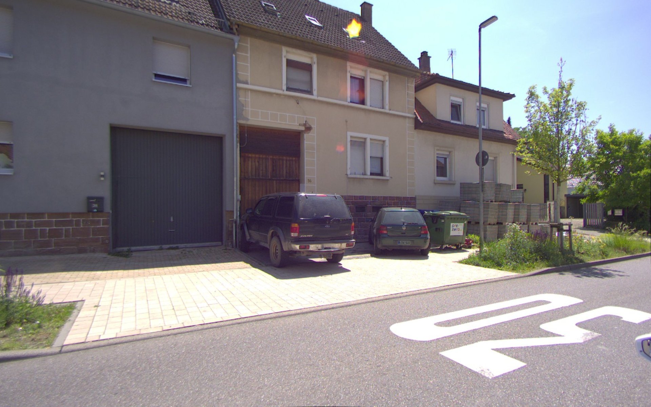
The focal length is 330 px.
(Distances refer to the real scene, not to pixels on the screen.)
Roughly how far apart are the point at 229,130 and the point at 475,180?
408 inches

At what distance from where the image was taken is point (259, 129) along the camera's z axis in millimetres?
12222

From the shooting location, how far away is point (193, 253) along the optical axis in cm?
949

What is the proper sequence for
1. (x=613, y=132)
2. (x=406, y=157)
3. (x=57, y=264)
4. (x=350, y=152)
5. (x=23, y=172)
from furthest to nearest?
(x=613, y=132), (x=406, y=157), (x=350, y=152), (x=23, y=172), (x=57, y=264)

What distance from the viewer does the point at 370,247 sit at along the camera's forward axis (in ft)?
38.0

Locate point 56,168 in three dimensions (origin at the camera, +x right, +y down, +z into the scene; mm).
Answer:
(-7190, -946, 8851)

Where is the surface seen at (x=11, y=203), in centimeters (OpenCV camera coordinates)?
(-800, -6, 842)

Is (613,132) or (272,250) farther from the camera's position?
(613,132)

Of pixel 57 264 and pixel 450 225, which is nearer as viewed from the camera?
pixel 57 264

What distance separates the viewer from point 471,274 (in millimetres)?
7267

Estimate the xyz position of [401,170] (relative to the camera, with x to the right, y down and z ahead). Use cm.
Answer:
(334, -157, 1517)

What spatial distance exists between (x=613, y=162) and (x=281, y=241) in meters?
27.6

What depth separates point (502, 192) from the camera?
15.2 metres

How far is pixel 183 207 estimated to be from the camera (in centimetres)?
1095

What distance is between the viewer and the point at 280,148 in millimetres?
12618

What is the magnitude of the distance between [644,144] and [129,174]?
29.9 m

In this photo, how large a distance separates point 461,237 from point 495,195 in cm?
438

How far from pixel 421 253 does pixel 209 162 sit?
7.55 metres

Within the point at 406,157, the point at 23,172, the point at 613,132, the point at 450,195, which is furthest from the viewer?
the point at 613,132

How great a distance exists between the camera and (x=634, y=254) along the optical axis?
11.0 m

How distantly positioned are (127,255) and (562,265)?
11.4m

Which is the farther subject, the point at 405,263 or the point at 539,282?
the point at 405,263

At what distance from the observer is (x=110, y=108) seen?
948cm
